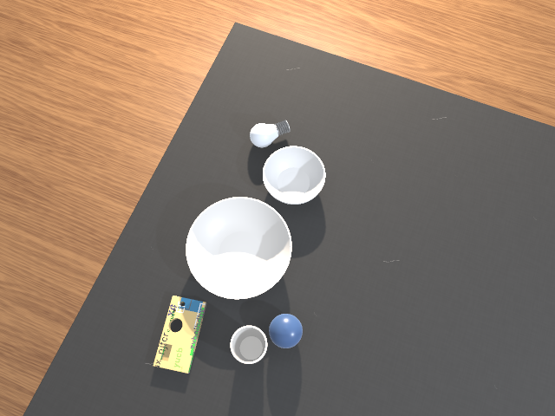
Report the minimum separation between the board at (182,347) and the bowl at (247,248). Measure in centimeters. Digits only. 3.1
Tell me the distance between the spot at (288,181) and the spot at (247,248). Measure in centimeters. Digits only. 15.4
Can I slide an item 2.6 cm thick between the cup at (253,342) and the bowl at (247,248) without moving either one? yes
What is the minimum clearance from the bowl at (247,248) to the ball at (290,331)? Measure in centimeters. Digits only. 4.6
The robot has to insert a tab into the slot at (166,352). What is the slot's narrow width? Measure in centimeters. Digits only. 1.3
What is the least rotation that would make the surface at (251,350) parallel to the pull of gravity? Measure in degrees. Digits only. 90
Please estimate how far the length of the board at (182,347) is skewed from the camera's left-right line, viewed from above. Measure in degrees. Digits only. 78
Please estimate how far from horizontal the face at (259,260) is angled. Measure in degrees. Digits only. 3
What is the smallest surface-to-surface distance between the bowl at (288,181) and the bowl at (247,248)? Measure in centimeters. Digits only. 2.0
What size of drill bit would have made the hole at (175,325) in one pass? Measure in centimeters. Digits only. 2.4
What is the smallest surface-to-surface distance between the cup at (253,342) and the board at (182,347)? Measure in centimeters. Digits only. 7.0
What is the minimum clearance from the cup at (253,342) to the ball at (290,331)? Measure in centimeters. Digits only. 1.0
